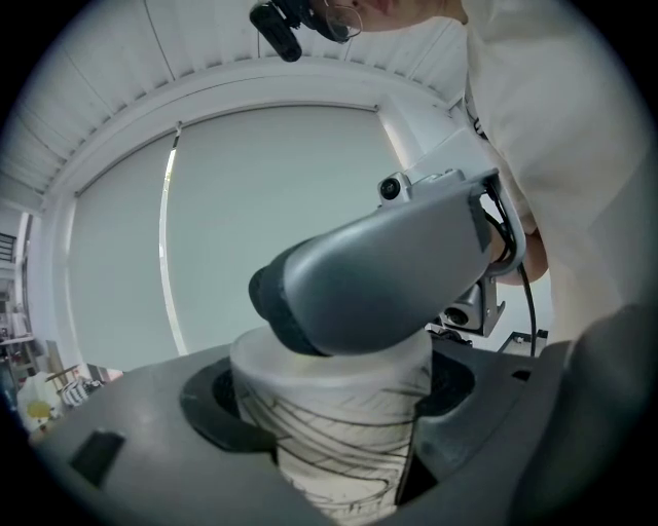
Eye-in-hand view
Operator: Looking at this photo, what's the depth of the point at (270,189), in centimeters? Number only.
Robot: 87.9
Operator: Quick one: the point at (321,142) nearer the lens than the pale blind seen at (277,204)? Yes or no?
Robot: no
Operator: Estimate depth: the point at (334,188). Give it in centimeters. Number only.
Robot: 97.2
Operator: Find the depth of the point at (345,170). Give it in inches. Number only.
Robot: 40.1
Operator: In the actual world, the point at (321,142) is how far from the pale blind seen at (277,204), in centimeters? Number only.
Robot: 65.0
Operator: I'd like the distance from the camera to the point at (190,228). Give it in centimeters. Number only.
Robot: 73.9
